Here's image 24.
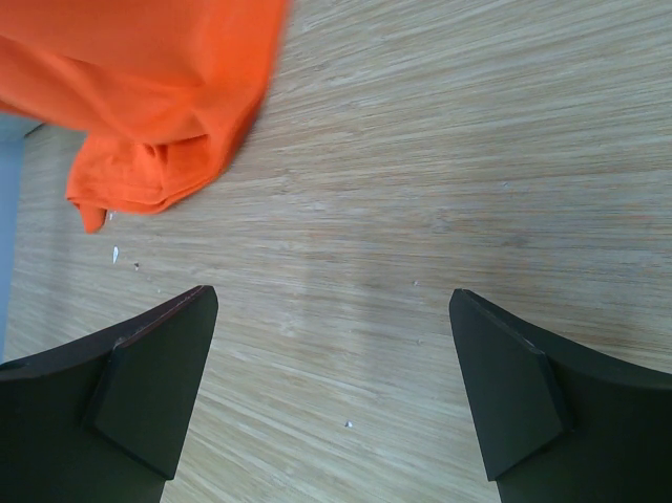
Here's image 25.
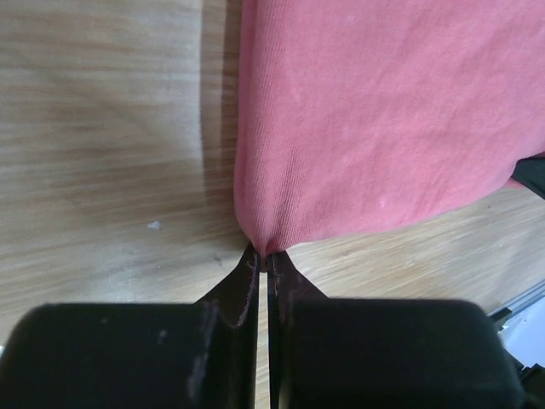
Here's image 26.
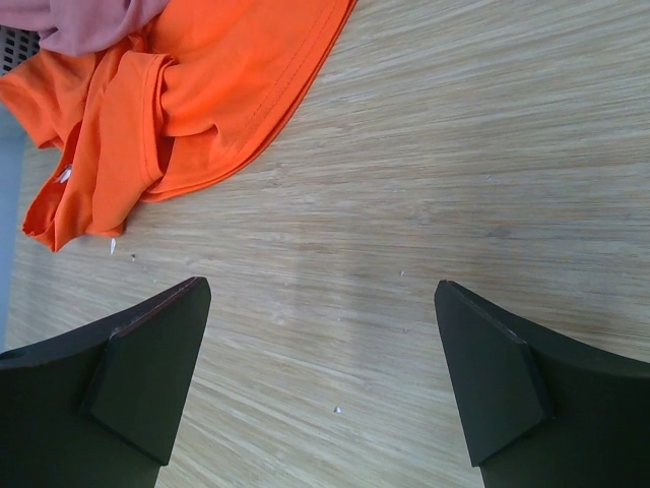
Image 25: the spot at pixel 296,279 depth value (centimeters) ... 9.7
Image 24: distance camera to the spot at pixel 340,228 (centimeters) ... 22.5
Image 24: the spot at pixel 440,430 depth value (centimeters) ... 18.1
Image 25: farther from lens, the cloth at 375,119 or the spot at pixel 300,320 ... cloth at 375,119
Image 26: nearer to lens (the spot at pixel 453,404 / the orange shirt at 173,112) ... spot at pixel 453,404
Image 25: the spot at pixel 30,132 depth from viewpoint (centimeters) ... 8.5
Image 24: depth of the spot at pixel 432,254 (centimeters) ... 19.0
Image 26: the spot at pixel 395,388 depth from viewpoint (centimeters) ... 19.2
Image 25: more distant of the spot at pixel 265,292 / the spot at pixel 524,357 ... spot at pixel 524,357
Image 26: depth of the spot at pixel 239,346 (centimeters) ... 26.6
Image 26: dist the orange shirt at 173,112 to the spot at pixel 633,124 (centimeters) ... 28.7
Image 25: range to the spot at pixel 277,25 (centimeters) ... 10.2
